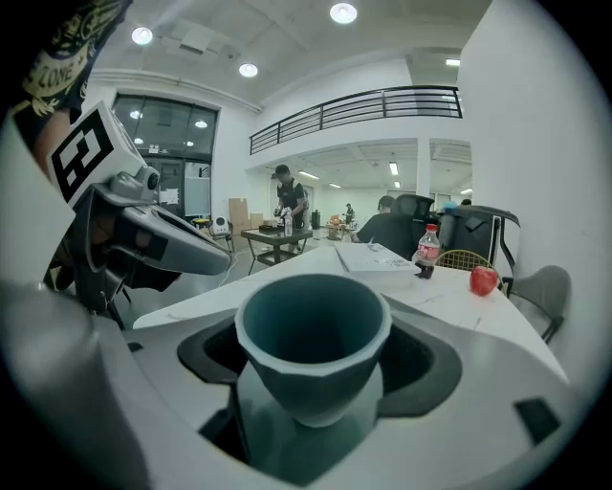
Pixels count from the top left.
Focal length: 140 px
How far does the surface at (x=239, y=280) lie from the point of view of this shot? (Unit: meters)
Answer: 0.334 meters from the camera.
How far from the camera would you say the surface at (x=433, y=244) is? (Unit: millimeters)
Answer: Depth: 333 millimeters.
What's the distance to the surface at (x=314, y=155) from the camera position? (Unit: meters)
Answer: Depth: 3.824 meters.
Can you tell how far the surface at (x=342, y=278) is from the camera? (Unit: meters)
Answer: It's roughly 0.097 meters from the lens.
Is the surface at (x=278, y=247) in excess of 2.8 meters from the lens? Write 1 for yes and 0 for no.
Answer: 0
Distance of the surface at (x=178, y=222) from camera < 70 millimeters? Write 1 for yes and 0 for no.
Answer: 0
